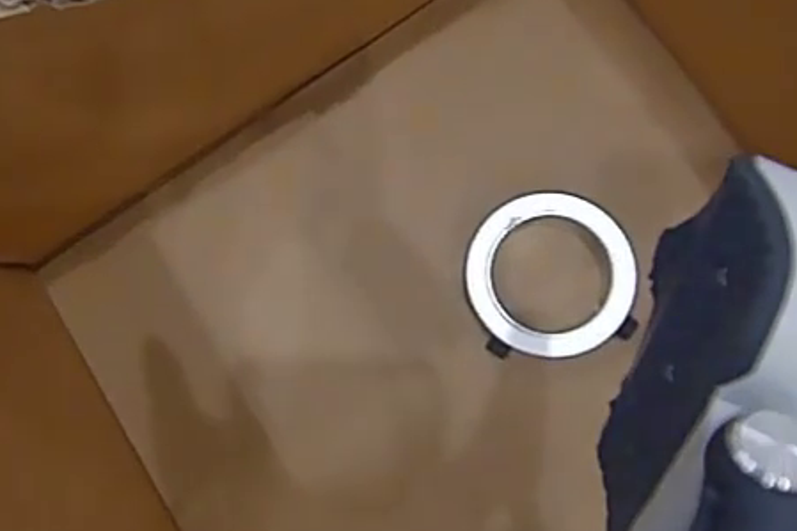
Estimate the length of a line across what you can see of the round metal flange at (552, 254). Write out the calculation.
Actual size ≈ 4.9 cm
Edge pixels: (552, 192), (552, 357)
Size in the image = 357 − 192 = 165 px
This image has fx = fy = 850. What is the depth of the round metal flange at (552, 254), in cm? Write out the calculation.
Depth = focal length × actual size ÷ size in the image = 850 × 4.9 ÷ 165 = 25.2 cm
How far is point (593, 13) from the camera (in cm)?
27.4
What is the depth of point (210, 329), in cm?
28.4
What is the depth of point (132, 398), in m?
0.28
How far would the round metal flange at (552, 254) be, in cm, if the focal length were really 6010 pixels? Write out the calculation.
Depth = focal length × actual size ÷ size in the image = 6010 × 4.9 ÷ 165 = 178.5 cm
